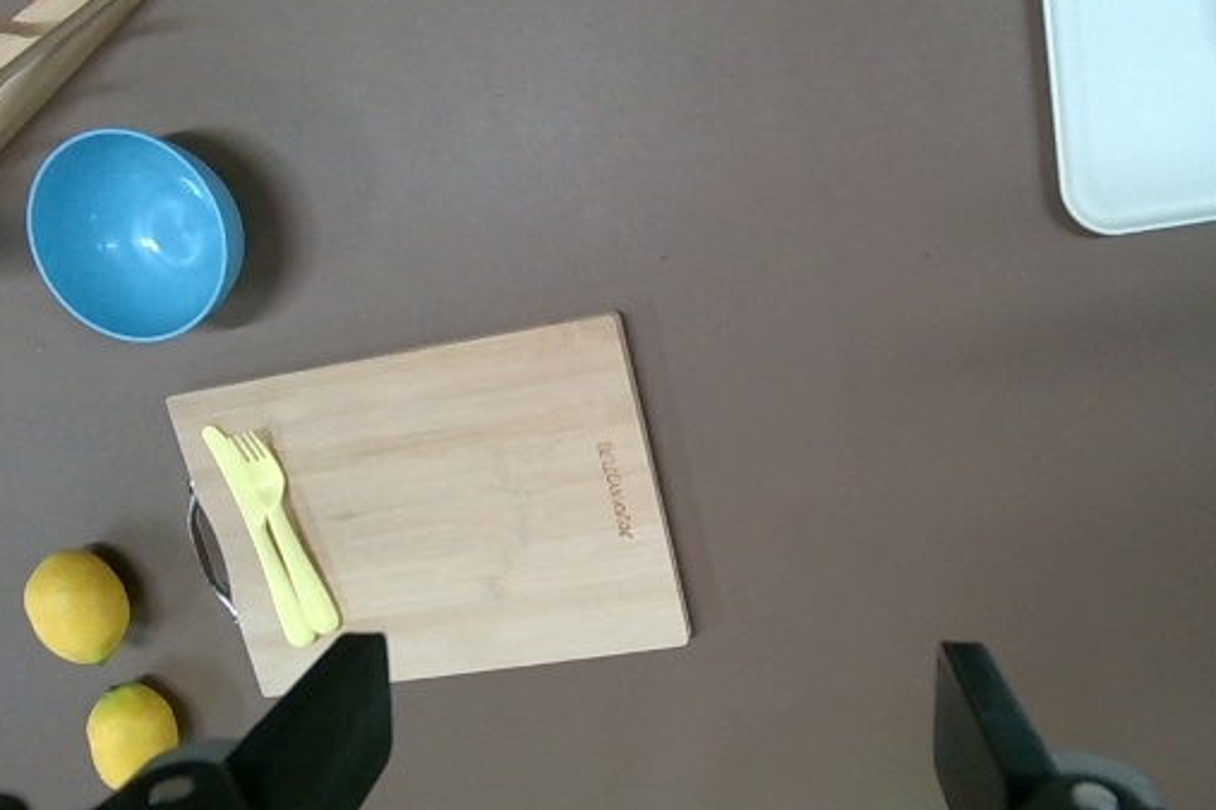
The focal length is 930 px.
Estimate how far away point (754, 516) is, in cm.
63.9
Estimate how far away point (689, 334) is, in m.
0.617
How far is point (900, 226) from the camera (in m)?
0.590
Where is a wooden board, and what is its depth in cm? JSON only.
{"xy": [478, 502], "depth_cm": 64.3}
